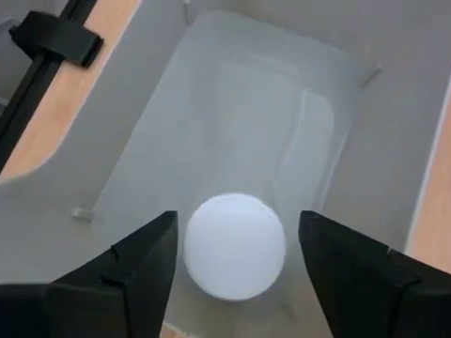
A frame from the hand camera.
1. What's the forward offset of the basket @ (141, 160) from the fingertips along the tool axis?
8.2 centimetres more.
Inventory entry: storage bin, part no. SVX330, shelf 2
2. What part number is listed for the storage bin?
SVX330
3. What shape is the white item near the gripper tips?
It looks circular from this view.
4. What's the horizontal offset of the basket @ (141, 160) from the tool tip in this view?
Close to 5.1 centimetres left.
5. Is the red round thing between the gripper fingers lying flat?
The round thing between the fingers is white, not red.
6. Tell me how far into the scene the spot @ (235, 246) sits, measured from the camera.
Close to 9.8 centimetres.
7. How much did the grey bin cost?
Can't tell from the photo.
